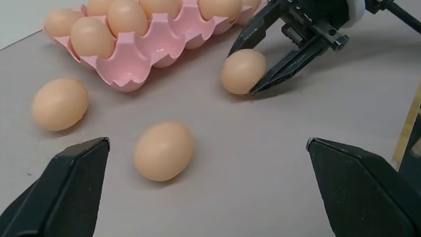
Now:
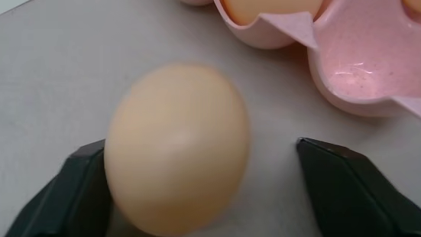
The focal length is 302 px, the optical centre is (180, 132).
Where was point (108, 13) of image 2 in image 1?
[35, 57]
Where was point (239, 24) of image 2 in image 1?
[80, 60]
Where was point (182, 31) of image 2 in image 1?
[67, 64]
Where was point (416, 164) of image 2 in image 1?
[138, 104]
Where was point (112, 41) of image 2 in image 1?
[36, 69]
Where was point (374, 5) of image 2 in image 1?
[127, 51]
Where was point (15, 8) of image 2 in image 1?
out of view
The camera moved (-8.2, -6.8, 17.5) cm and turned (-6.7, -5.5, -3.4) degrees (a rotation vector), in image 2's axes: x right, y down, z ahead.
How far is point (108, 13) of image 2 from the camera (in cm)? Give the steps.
In image 1: (35, 57)
Lens distortion: small
Without the rotation = (35, 57) rotated by (6.7, 5.5, 3.4) degrees = (70, 14)
Parallax in x = 70 - 108 = -38 px
Pixels from centre = 70 - 180 = -110 px
Depth = (focal length * move right - pixels from centre * move ahead) / parallax = (302 * (-8.2) - (-110) * 17.5) / (-38) = (-2476.4 - (-1925)) / (-38) = -551.4 / (-38) = 14.5 cm
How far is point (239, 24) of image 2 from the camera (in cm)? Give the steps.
In image 1: (80, 60)
Lens distortion: small
Without the rotation = (80, 60) rotated by (6.7, 5.5, 3.4) degrees = (114, 19)
Parallax in x = 114 - 239 = -125 px
Pixels from centre = 114 - 180 = -66 px
Depth = (focal length * move right - pixels from centre * move ahead) / parallax = (302 * (-8.2) - (-66) * 17.5) / (-125) = (-2476.4 - (-1155)) / (-125) = -1321.4 / (-125) = 10.6 cm
